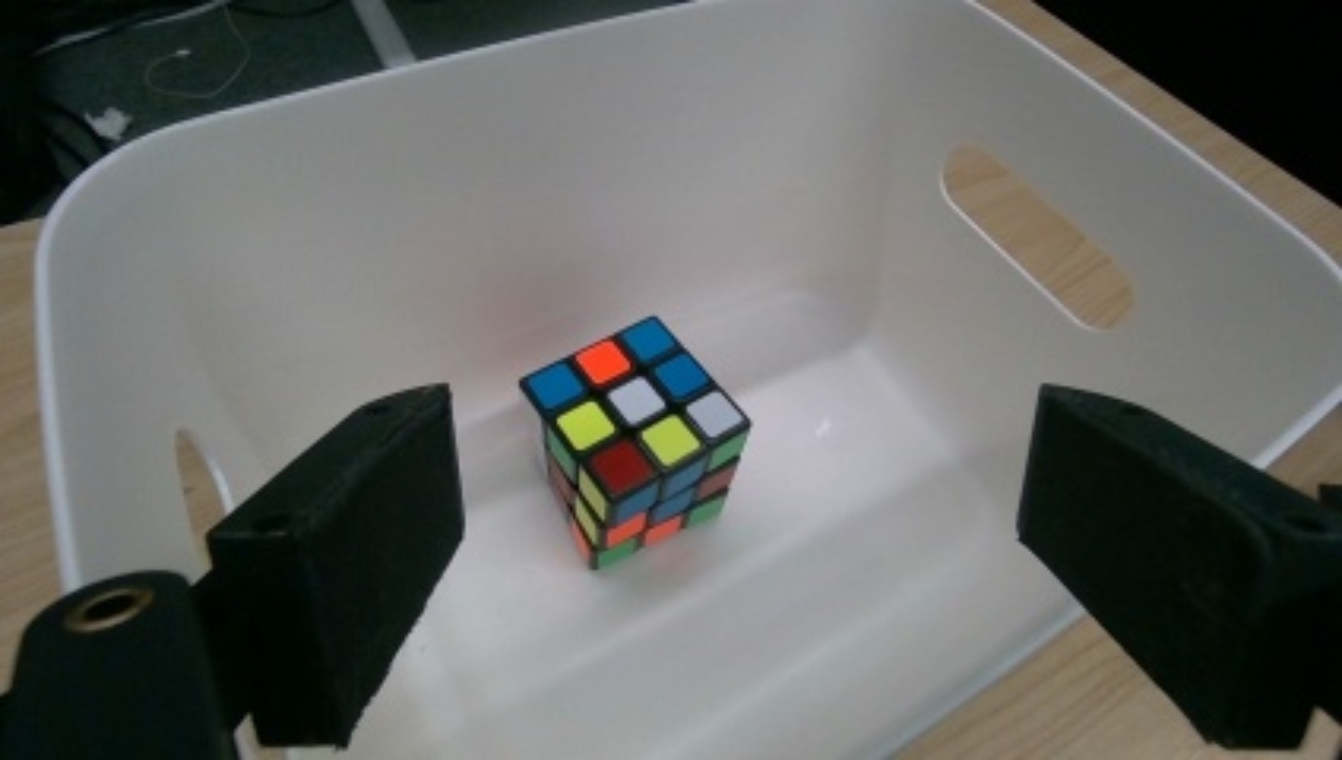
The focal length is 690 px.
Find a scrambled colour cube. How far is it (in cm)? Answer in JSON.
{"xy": [644, 429], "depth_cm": 21.9}
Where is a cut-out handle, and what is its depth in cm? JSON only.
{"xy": [1023, 226], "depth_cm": 38.1}
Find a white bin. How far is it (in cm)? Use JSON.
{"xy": [403, 229], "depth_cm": 20.3}
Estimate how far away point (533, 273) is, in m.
0.244
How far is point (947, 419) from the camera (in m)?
0.291
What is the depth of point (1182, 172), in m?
0.183
